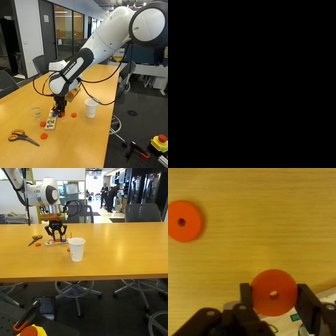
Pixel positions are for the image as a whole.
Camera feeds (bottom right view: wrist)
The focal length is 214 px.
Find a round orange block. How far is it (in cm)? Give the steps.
Pixel: (274, 280)
Opposite edges: (271, 269), (277, 316)
Apparent size = sqrt((277 - 271)**2 + (316 - 269)**2) = 47 px
Actual size ~ 3.6 cm
Distance = focal length * actual size / apparent size = 214 * 3.6 / 47 = 16.4 cm
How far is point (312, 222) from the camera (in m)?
0.194
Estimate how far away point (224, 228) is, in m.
0.200
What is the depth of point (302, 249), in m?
0.203
